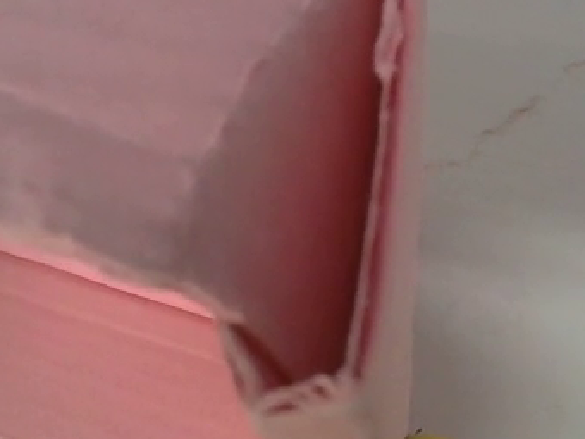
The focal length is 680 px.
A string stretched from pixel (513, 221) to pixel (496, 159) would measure 18 mm.
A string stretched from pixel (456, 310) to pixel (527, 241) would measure 27 mm.
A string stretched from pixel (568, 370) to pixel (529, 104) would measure 74 mm.
